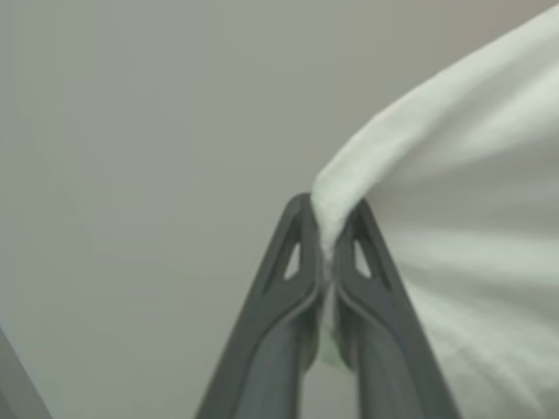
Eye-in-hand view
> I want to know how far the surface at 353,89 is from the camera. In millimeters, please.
307
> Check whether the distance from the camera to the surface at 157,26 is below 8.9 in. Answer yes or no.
No.
